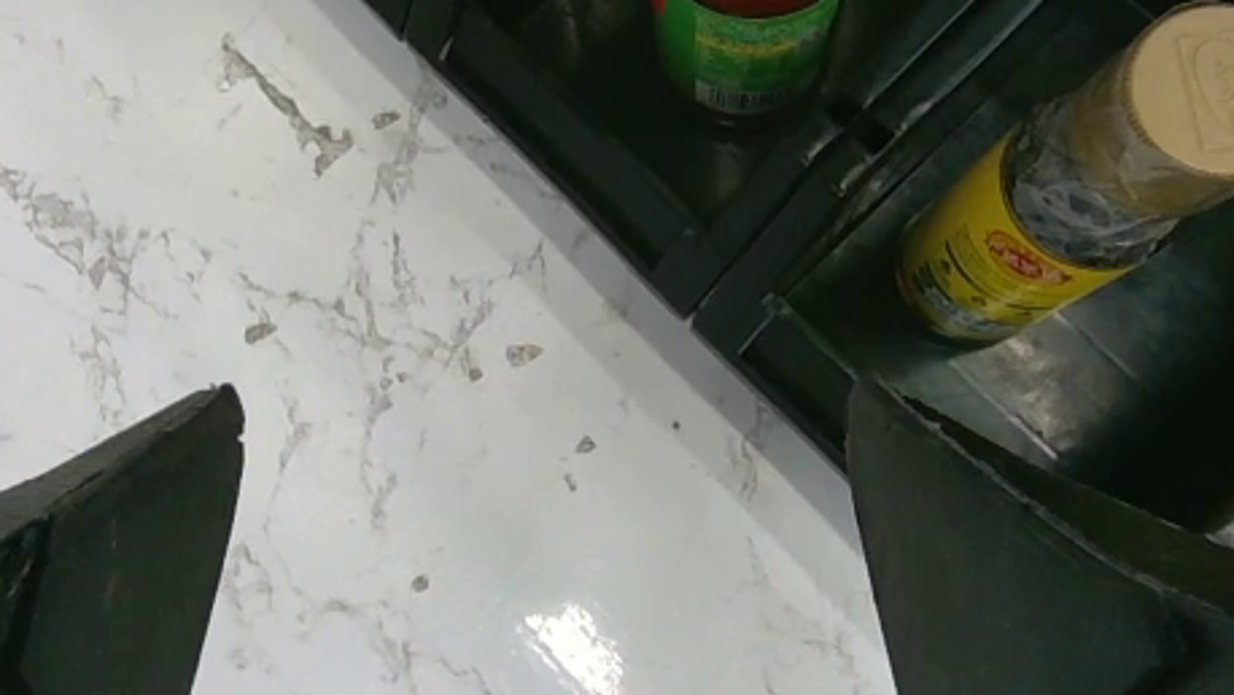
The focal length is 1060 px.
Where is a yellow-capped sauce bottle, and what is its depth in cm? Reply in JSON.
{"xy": [1216, 98], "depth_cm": 16.0}
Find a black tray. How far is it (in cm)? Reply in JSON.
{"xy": [1211, 383], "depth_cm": 28.9}
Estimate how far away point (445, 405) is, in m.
0.324
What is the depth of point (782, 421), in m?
0.309
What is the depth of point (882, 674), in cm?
29.2
